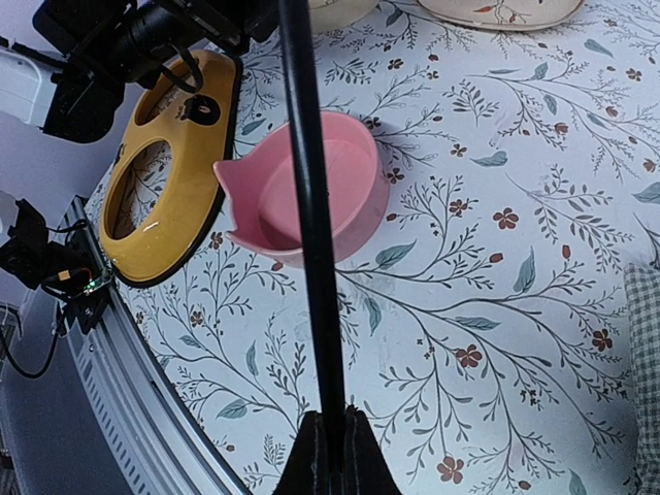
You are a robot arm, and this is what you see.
1. Please report the distance between the lens and the spot at (124, 223).
1: 0.211 m 2: 0.416 m
2
2. How far back from the lens is the spot at (292, 461)?
1: 0.137 m 2: 0.096 m 3: 0.047 m 4: 0.067 m
4
3. I need to know: is the spot at (125, 138) over 0.3 m from the camera?
1: No 2: Yes
2
4. In this picture, how far from the camera is the spot at (285, 480)?
1: 0.061 m 2: 0.129 m 3: 0.042 m 4: 0.089 m
1
5. How far off is the spot at (206, 356) from whoever took this picture?
1: 0.282 m 2: 0.575 m
1
6. Report the depth value at the spot at (470, 462).
1: 0.017 m 2: 0.037 m 3: 0.174 m 4: 0.080 m
3
7. How far into the scene is the spot at (560, 116), counting from the camera?
1: 0.127 m 2: 0.226 m
2
8. Between the spot at (470, 462) and the spot at (560, 116), what's the distance?
1: 0.147 m 2: 0.259 m 3: 0.455 m 4: 0.084 m
2
